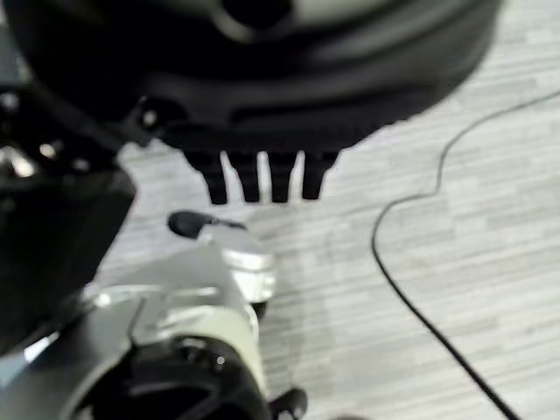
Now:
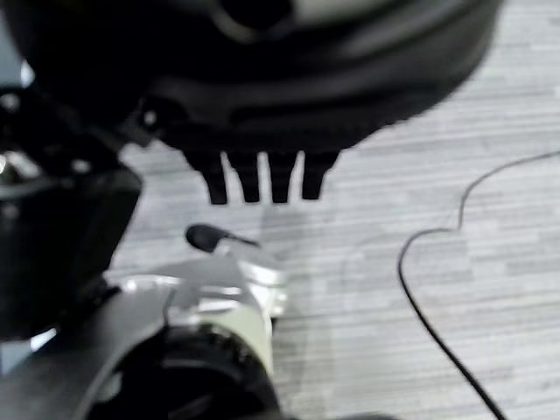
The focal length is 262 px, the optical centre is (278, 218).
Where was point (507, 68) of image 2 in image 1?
hidden
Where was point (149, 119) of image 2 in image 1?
on the gripper
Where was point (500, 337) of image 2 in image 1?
[485, 289]
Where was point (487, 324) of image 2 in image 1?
[472, 278]
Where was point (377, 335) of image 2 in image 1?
[368, 301]
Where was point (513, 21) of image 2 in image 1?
out of view
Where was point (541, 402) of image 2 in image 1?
[527, 346]
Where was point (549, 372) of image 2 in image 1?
[533, 317]
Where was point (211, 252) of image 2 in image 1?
[195, 239]
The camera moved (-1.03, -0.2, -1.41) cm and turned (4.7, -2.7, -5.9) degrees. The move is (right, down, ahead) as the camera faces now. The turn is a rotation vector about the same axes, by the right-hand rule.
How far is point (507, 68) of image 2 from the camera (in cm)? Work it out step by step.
Match in image 1: hidden, so can't triangulate
Depth by eye ≈ 70.9 cm
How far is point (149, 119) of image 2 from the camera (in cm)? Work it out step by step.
Match in image 1: it moves with the camera, so can't triangulate
Depth by eye ≈ 7.3 cm
